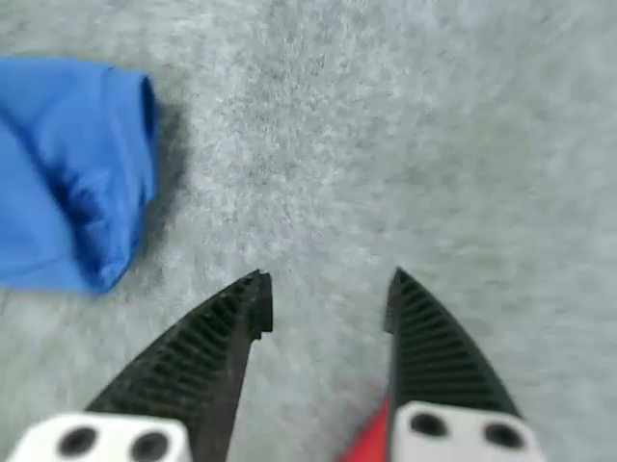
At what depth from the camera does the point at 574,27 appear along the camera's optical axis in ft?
0.802

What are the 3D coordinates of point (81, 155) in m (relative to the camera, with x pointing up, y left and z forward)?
(0.032, 0.101, 0.202)

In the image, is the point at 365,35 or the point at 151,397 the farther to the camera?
the point at 365,35

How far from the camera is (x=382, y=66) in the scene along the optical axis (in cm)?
22.7

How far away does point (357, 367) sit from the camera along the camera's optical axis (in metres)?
0.235

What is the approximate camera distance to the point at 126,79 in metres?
0.190

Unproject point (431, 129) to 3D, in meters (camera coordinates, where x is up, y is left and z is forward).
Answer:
(0.051, -0.068, 0.233)

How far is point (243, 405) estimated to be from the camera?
0.746ft

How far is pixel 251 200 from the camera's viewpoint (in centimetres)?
21.9

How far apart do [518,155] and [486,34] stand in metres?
0.067

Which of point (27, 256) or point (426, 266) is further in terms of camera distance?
point (426, 266)

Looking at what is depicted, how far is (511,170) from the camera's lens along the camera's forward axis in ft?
0.794

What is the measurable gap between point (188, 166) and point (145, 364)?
5.38 inches

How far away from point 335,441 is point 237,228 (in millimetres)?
126

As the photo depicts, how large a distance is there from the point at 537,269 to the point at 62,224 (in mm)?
245

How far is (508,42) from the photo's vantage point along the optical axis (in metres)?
0.238

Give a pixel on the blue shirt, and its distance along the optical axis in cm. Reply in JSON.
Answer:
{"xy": [71, 174], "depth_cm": 19.9}
